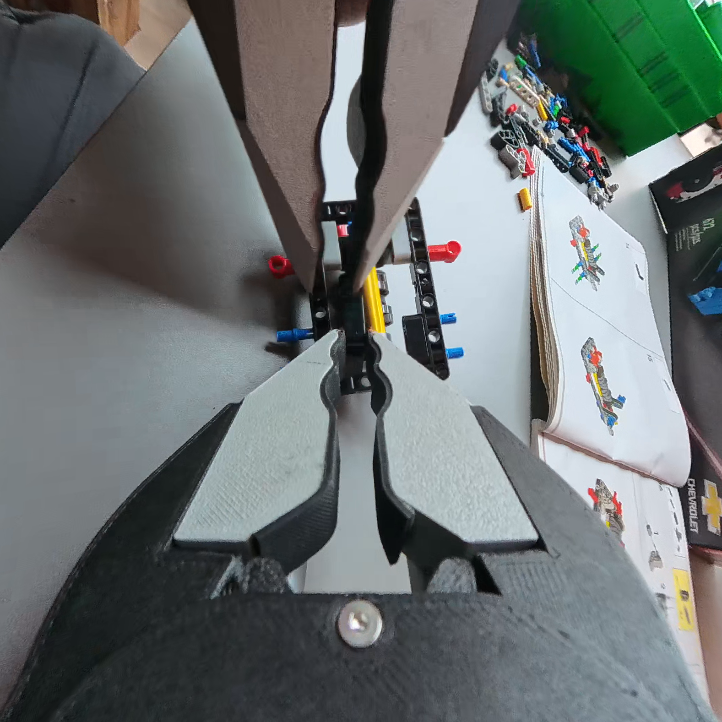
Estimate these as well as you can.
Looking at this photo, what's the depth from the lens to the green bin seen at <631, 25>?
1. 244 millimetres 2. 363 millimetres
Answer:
2
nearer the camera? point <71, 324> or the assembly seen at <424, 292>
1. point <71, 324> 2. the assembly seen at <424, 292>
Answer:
1
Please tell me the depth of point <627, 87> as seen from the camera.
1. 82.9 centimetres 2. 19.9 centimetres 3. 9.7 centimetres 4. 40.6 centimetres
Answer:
4
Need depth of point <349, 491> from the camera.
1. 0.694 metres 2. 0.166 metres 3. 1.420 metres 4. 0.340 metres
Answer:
2
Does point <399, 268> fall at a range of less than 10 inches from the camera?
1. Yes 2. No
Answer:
1
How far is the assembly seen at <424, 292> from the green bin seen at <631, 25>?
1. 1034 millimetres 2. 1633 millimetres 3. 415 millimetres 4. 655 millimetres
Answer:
3
